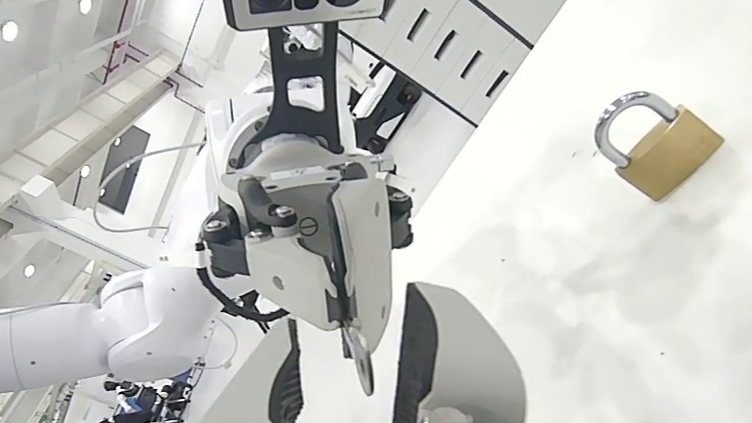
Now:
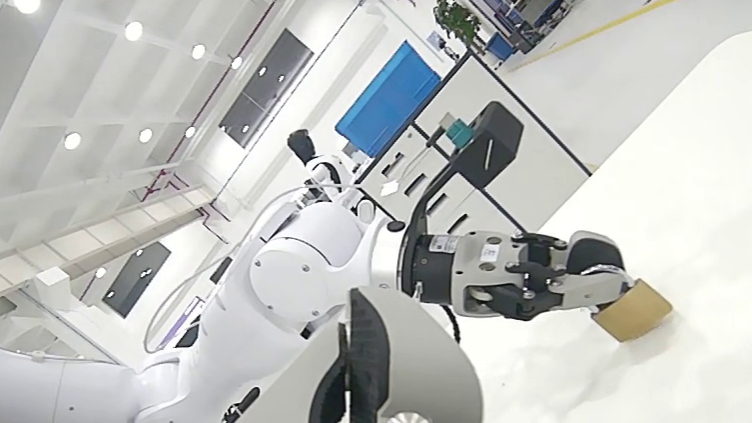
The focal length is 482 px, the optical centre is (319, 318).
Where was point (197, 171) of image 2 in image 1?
[152, 35]
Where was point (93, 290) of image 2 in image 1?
[83, 191]
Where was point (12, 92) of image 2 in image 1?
out of view
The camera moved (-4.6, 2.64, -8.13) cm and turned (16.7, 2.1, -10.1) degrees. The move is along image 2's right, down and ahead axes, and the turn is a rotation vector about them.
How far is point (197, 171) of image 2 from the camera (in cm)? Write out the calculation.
In image 1: (152, 35)
Lens distortion: small
Without the rotation = (152, 35) rotated by (-16.7, -2.1, 10.1) degrees = (189, 175)
Disparity in x = 189 - 197 = -8 px, too small to triangulate
Estimated depth ≈ 592.5 cm
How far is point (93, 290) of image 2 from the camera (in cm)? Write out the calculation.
In image 1: (83, 191)
Lens distortion: small
Without the rotation = (83, 191) rotated by (-16.7, -2.1, 10.1) degrees = (85, 293)
Disparity in x = 85 - 93 = -8 px, too small to triangulate
Estimated depth ≈ 570.9 cm
